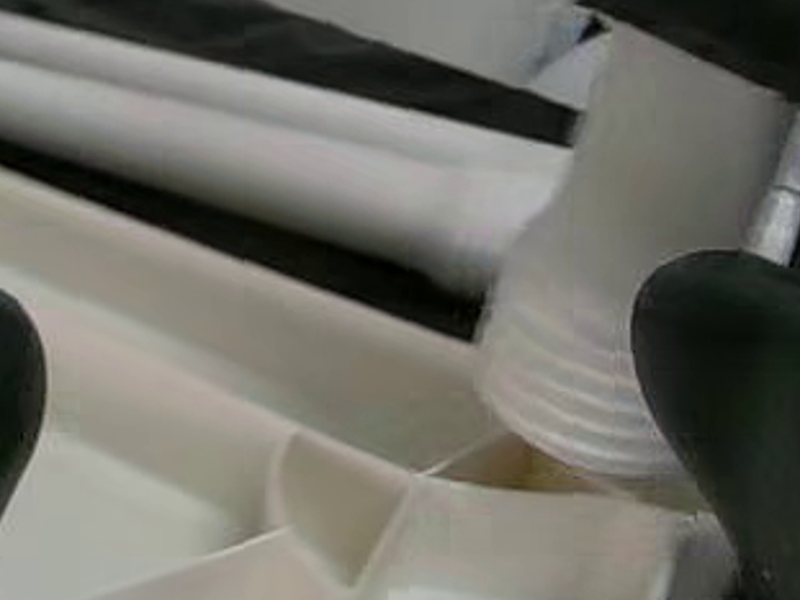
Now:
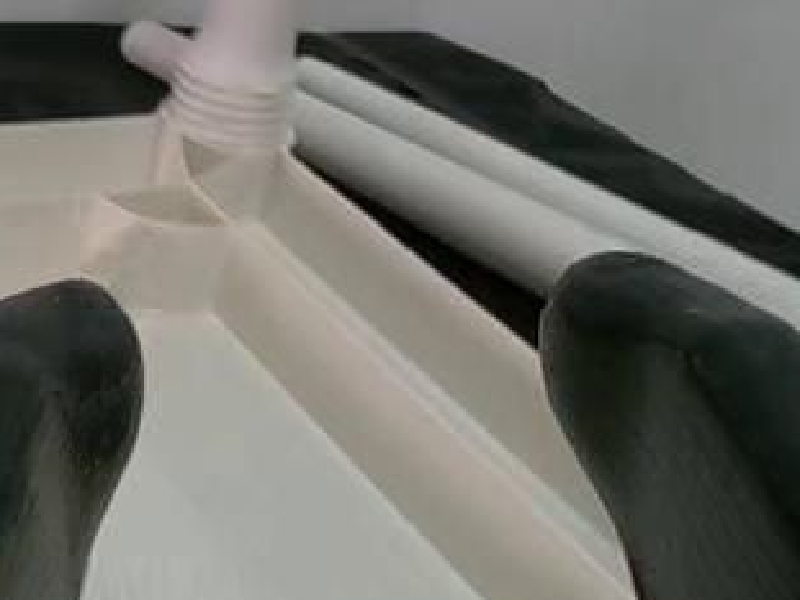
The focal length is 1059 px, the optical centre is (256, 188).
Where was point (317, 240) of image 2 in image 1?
out of view
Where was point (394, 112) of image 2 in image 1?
[4, 35]
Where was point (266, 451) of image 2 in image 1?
out of view
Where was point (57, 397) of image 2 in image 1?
on the gripper
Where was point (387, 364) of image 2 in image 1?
hidden
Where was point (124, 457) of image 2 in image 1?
on the gripper
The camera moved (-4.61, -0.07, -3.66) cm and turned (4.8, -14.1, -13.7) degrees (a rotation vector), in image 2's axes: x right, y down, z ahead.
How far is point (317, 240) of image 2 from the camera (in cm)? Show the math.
In image 1: out of view, so can't triangulate
Depth by eye ~ 37.2 cm
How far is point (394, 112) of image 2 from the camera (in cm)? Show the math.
In image 1: (4, 35)
Lens distortion: small
With the camera's turn undone = (4, 35) rotated by (-4.8, 14.1, 13.7) degrees = (299, 104)
Disparity in x = 299 - 394 = -95 px
Pixels from centre = 299 - 256 = 43 px
Depth = (focal length * move right - pixels from centre * move ahead) / disparity = (1059 * (-4.61) - 43 * (-3.66)) / (-95) = (-4881.99 - (-157.38)) / (-95) = -4724.61 / (-95) = 49.7 cm
